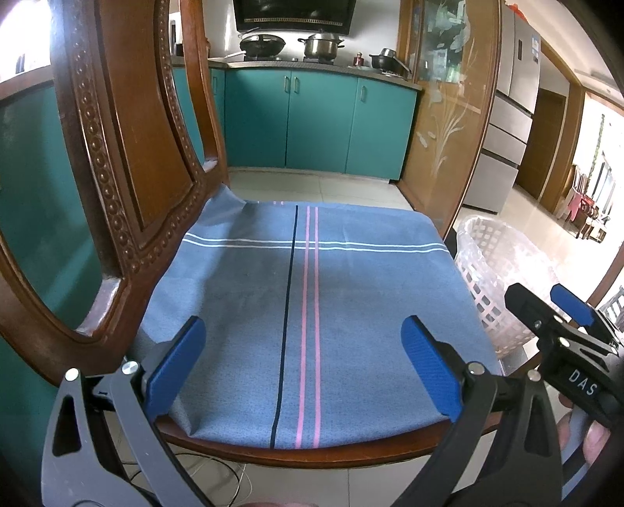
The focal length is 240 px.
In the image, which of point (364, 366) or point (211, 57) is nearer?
point (364, 366)

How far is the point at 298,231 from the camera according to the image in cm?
38.2

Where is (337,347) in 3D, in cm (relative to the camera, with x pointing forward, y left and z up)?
(23.2, -3.6, -9.9)

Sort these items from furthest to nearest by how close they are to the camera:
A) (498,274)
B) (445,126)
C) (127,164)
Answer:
(445,126)
(498,274)
(127,164)

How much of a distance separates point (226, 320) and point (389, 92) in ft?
5.305

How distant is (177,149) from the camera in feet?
0.810

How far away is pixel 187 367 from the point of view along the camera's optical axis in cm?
8.5

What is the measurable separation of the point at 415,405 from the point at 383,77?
1.654 m

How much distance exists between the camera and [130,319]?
0.514 feet

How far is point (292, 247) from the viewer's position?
0.354 m

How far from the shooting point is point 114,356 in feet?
0.426

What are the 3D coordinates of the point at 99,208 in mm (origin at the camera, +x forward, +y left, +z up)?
(133, 157, 34)

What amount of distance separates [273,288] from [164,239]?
14.1cm

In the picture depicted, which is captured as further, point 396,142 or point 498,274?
point 396,142

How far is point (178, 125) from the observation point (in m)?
0.237

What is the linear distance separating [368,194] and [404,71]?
107.0cm

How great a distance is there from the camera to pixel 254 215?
0.413 metres

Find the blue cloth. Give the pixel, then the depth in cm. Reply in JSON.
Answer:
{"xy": [308, 312], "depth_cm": 26.6}
